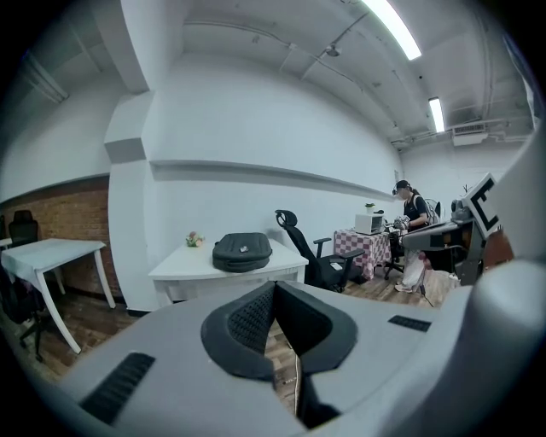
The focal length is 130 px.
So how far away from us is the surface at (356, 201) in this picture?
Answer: 208.3 centimeters
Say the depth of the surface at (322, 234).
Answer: 176.9 centimeters
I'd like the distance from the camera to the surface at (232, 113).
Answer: 104.2 centimeters
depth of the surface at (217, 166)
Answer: 117.4 centimeters
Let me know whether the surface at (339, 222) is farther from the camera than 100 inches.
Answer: No
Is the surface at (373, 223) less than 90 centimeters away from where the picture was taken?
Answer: No
